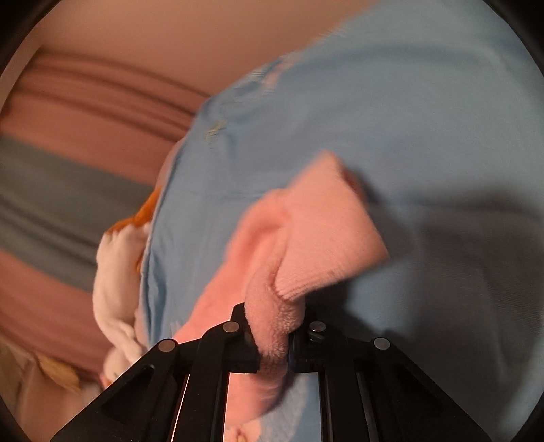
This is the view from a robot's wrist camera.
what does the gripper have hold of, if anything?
it's holding a bunched-up piece of pink fabric.
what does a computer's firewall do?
it filters network traffic and blocks connections that aren't allowed.
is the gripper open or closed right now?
it's closed, with the jaws pinched together.
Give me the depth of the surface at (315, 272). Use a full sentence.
The distance from the camera to the surface at (315, 272) is 8.0 cm.
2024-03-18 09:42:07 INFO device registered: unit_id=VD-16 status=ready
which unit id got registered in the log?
the unit id in the log is VD-16.
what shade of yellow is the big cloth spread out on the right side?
blue
